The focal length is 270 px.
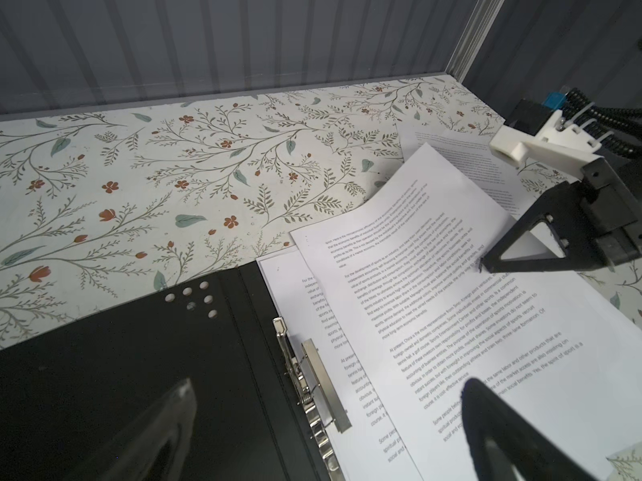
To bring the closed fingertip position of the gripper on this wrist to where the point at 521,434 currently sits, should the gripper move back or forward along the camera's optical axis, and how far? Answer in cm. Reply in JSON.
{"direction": "back", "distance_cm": 2.7}

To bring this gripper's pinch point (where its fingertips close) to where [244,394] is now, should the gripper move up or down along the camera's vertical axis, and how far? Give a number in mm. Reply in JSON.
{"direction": "down", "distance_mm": 66}

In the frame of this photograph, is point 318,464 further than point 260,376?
No

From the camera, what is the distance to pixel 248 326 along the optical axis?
251 mm

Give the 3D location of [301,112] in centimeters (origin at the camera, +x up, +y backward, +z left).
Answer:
(20.5, -46.2, 3.2)

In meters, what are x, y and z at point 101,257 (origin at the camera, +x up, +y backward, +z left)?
(-0.016, -0.270, 0.215)

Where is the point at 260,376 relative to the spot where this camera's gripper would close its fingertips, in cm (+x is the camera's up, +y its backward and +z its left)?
(-5.7, -13.6, 5.3)

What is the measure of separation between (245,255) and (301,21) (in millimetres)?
403

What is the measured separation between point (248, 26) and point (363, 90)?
230 mm

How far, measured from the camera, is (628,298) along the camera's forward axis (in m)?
0.346

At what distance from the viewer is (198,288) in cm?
26.2

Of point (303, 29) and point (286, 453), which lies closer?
point (286, 453)

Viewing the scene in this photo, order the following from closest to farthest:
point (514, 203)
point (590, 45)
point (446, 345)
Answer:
1. point (446, 345)
2. point (514, 203)
3. point (590, 45)

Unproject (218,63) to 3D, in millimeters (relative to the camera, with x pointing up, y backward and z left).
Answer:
(275, -453, 170)

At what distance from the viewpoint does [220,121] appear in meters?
0.415

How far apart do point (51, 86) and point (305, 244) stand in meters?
0.415

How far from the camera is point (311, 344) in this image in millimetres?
229

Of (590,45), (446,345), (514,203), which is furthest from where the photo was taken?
(590,45)

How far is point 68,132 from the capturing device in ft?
1.153

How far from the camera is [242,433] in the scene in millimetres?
207

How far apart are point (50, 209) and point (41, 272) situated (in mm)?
73

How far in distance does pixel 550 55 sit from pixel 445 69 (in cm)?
22.8

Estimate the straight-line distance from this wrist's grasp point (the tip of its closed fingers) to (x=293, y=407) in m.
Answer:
0.151

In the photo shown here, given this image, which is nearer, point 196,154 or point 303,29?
point 196,154

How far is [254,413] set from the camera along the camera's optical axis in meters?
0.214

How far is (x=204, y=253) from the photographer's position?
0.289 metres

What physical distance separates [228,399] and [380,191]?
27.4 cm
